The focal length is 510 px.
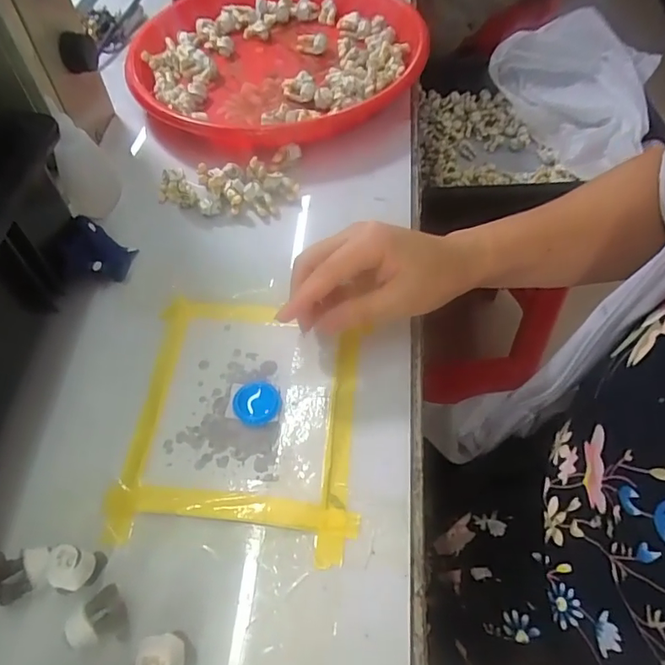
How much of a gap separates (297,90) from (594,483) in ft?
1.390

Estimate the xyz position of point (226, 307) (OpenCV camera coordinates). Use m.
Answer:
(-0.077, -0.018, 0.370)

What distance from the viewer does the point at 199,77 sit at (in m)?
0.515

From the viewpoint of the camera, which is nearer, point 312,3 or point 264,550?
point 264,550

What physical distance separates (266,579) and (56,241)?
10.42 inches

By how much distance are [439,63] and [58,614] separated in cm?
130.4

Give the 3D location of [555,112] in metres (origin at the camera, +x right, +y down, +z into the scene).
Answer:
(0.352, -0.348, 0.839)

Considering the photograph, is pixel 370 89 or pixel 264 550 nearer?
pixel 264 550

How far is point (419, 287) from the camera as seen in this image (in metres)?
0.325

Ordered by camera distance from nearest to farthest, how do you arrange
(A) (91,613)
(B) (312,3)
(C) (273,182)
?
(A) (91,613) → (C) (273,182) → (B) (312,3)

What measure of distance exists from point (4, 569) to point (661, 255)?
37.5cm

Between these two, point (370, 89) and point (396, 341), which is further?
point (370, 89)

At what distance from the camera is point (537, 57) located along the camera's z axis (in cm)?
80.2

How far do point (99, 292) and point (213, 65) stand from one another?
11.63 inches

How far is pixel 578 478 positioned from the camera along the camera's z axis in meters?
0.306

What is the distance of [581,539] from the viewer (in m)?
0.291

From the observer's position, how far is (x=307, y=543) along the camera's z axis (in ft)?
0.910

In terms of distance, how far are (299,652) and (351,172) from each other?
0.400 m

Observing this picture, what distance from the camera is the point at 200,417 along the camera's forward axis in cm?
31.9

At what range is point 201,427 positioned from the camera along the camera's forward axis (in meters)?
0.315

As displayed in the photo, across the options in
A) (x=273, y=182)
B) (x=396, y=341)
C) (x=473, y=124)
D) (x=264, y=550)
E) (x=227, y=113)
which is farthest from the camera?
(x=473, y=124)

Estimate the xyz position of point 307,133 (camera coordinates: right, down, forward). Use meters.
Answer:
(-0.023, -0.175, 0.454)

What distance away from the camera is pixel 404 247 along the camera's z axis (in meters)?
0.324
